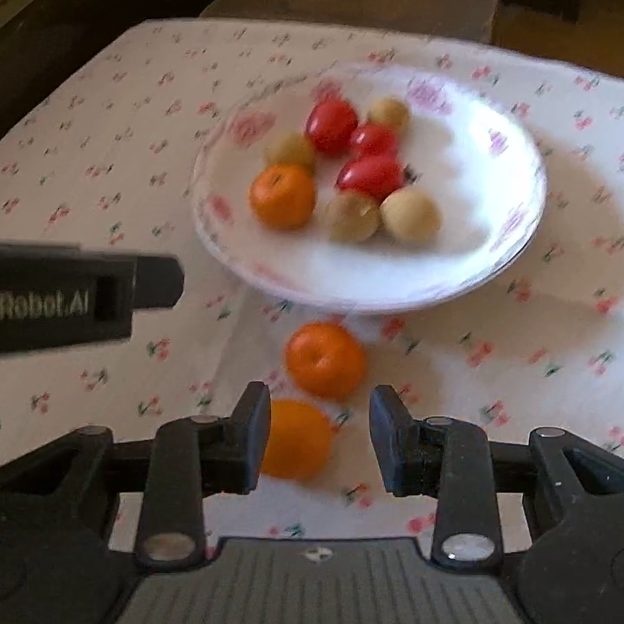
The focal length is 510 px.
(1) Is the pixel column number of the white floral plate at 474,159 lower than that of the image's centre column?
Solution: No
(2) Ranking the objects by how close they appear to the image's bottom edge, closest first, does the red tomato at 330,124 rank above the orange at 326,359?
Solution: No
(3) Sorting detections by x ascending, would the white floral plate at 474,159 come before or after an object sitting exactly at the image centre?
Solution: After
